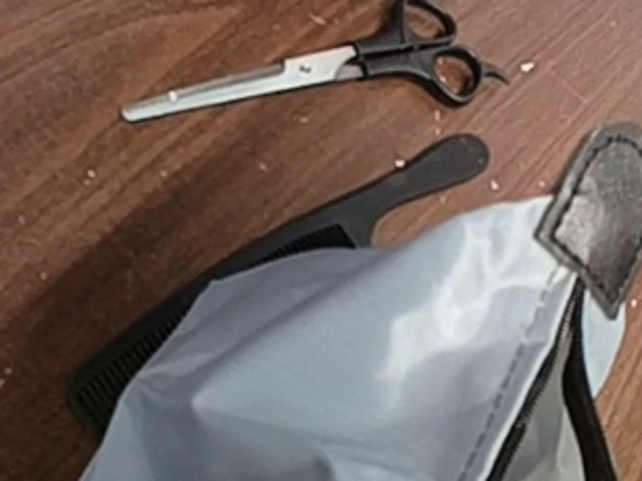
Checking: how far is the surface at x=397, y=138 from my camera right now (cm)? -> roughly 26.1 centimetres
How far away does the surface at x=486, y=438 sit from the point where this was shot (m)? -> roughly 0.101 metres
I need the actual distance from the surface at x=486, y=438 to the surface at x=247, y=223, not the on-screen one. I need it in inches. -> roughly 5.3 inches
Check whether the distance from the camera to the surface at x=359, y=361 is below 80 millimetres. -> no
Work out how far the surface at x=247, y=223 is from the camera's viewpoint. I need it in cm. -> roughly 22.1 centimetres
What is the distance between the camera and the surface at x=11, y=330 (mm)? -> roughly 177 millimetres
